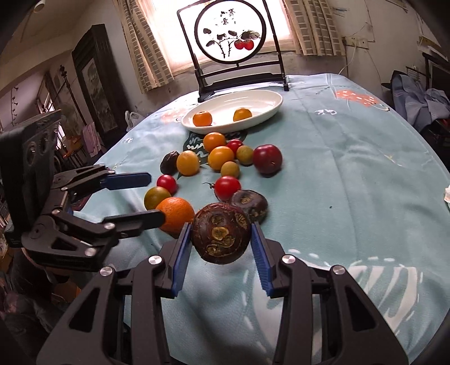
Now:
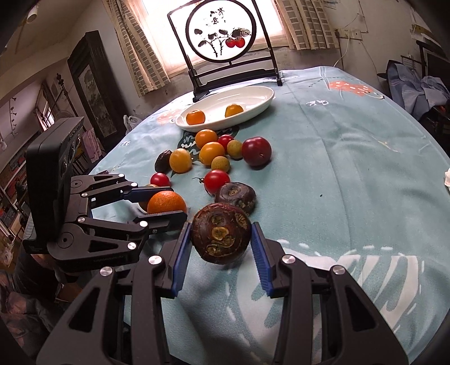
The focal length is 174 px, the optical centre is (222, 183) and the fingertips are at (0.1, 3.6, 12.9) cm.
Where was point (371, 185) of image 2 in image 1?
[377, 199]
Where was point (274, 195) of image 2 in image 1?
[285, 204]
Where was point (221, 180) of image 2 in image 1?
[233, 186]
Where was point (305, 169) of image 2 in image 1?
[314, 180]
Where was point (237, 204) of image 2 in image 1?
[250, 212]
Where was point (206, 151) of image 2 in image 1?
[215, 155]
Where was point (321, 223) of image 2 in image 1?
[330, 234]
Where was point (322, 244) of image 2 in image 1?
[331, 254]
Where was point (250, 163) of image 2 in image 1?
[261, 171]
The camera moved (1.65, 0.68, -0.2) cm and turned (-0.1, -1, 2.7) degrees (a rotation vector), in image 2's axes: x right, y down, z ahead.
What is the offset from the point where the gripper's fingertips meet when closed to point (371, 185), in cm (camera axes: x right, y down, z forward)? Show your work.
Same point in image 1: (377, 199)
Lens distortion: too large to triangulate
Depth by eye ≈ 13.1 cm
Right of the camera ≈ 15.5 cm
Down from the camera ≈ 0.2 cm
From the fingertips = (right, down, depth) − fingertips = (15.5, 0.2, 13.1) − (0.1, 3.6, 12.9) = (15.4, -3.4, 0.2) cm
Would closing now pinch that exact spot? no
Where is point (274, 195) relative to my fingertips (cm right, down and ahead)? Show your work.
Same point in image 1: (285, 204)
Lens distortion: too large to triangulate
Depth by eye ≈ 17.6 cm
Right of the camera = (x − centre x) × depth / focal length = (274 − 222) × 17.6 / 174 = 5.3 cm
Down from the camera = (y − centre y) × depth / focal length = (195 − 183) × 17.6 / 174 = 1.2 cm
From the fingertips = (right, down, depth) − fingertips = (5.3, 1.2, 17.6) − (0.1, 3.6, 12.9) = (5.2, -2.4, 4.7) cm
Would closing now pinch that exact spot? no
